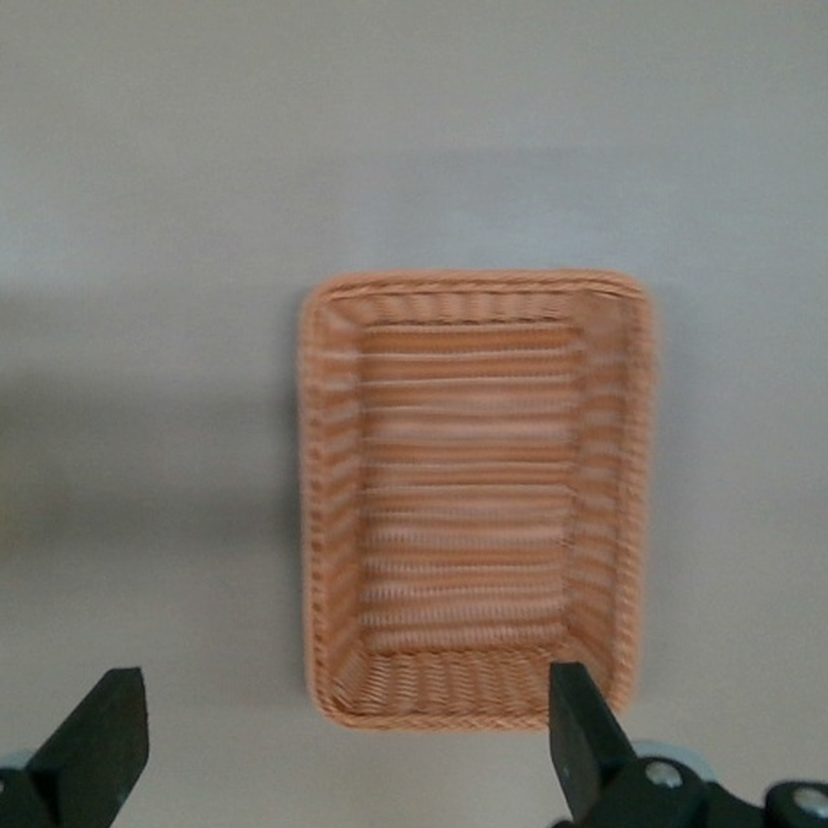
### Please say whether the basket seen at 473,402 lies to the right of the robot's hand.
Yes.

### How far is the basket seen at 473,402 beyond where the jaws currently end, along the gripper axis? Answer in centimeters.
Approx. 37.5 centimeters.

